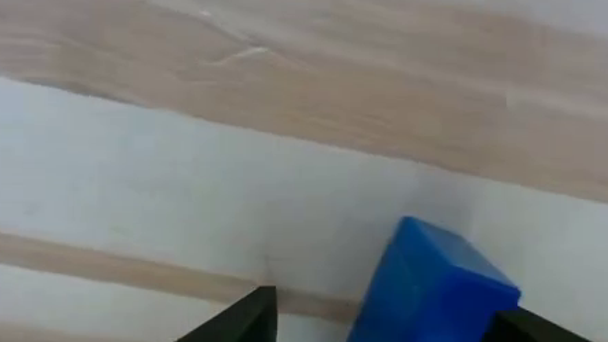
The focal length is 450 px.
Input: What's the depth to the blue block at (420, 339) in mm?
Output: 86
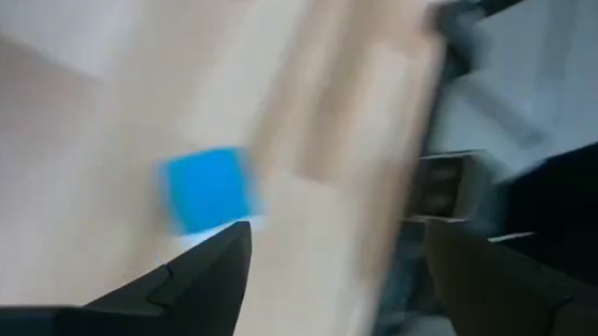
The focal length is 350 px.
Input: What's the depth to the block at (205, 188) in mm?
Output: 145
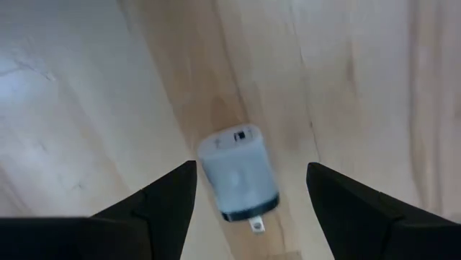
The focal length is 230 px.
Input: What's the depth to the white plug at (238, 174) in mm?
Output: 96
